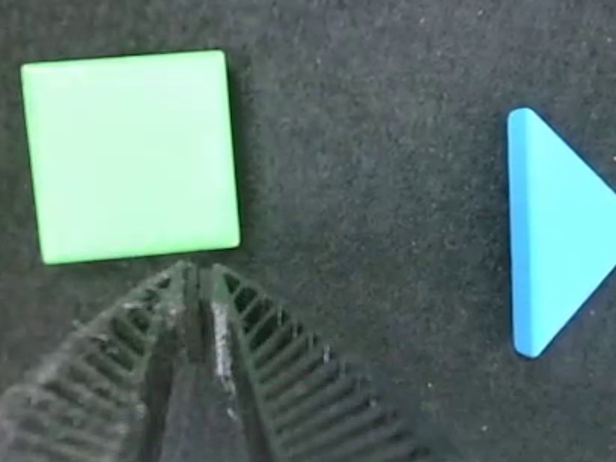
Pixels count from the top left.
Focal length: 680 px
Say whether the surface at <249, 36> is located less than 6.4 inches from the camera that shot this. (Y/N)

Y.

Say whether the surface at <161, 252> is located less than 7 inches from the camera that shot this. (Y/N)

Y.

Say whether the surface at <179, 393> is located less than 2 inches from the camera that shot this. (Y/N)

N.

Say whether the surface at <182, 291> is located less than 2.5 inches from the camera that shot this. (Y/N)

N.

Say whether the surface at <464, 194> is located less than 9 inches from the camera that shot this. (Y/N)

Y.

